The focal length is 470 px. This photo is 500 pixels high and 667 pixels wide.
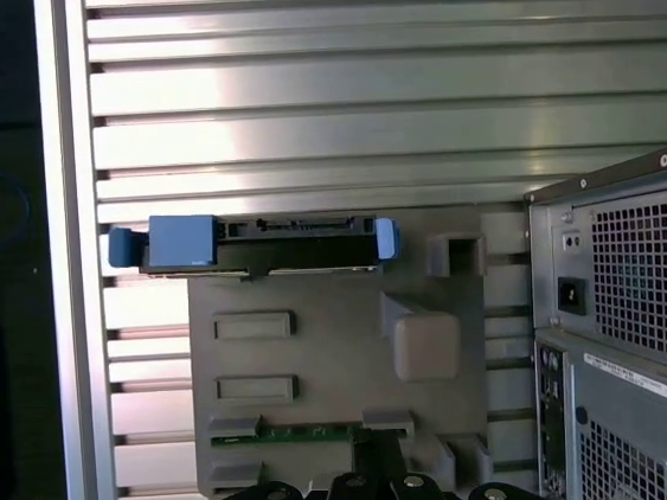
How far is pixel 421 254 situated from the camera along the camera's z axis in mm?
346

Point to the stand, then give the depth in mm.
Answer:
(322, 364), 343 mm

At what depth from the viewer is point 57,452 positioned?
1190mm

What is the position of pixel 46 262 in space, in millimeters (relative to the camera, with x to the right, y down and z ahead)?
(-725, 32, 1196)

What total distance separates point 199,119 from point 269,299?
144 millimetres

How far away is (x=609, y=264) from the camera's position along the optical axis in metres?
0.267

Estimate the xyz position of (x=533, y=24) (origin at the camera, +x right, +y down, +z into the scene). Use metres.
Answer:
(0.152, -0.171, 0.353)

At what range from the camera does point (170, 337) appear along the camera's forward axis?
0.351 metres

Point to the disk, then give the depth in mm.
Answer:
(264, 243), 196 mm

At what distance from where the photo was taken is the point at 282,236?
19.6 centimetres

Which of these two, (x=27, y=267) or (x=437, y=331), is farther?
(x=27, y=267)

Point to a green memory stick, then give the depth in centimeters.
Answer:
[305,430], 33.1 centimeters

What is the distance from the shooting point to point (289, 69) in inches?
13.93

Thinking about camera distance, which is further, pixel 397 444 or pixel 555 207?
pixel 555 207

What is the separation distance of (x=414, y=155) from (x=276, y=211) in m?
0.111

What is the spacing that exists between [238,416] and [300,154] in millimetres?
198

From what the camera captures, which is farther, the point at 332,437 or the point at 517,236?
the point at 517,236

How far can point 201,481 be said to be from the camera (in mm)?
341

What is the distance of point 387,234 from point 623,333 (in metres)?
0.170

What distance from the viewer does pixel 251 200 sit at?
1.157ft
